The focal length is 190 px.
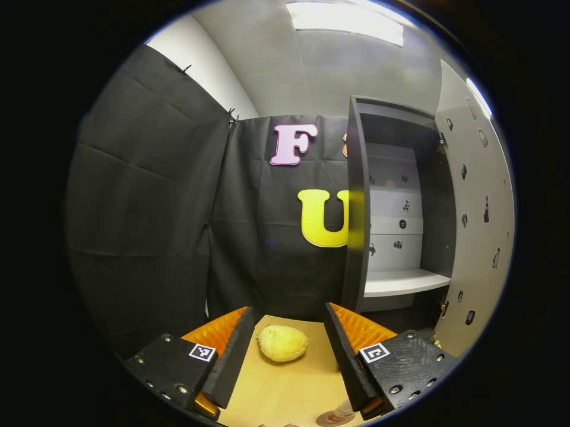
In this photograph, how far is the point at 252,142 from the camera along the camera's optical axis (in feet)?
3.879

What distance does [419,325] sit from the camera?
411mm

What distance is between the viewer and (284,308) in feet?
2.839

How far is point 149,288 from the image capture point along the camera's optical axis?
63.8 centimetres

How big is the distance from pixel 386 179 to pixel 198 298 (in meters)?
1.174

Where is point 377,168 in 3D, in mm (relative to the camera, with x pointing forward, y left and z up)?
(712, -394, 221)

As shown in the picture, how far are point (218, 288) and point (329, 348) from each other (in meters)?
0.697

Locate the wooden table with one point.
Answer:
[290, 391]

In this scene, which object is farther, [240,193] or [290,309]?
[240,193]

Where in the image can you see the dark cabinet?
(355, 201)

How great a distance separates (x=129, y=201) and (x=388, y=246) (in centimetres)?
110.6

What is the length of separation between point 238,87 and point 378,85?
1837 millimetres

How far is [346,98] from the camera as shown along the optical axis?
2.036 metres

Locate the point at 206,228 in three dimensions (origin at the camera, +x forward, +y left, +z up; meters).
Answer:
(1.059, 0.472, -0.098)

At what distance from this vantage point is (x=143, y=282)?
2.013 feet

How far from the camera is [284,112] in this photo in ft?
8.656

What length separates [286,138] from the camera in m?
1.113

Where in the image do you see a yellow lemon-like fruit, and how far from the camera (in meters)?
(282, 343), 0.465 meters

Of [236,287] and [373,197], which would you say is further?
[236,287]

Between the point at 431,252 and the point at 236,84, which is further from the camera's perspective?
the point at 236,84
